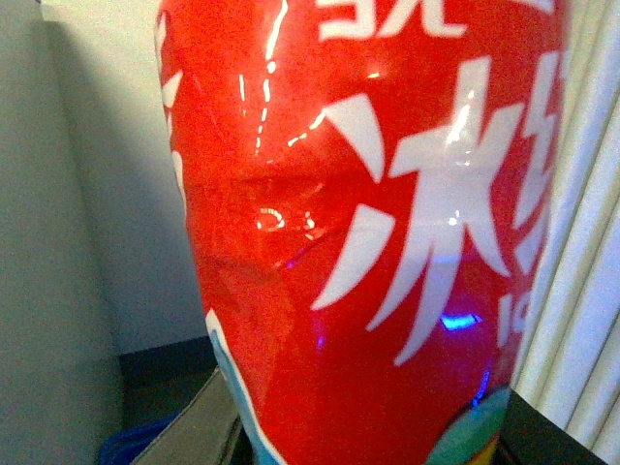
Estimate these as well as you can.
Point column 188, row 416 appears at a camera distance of 0.066 m.
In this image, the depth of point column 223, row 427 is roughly 0.064 m.
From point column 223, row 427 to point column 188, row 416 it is 0.007 m.
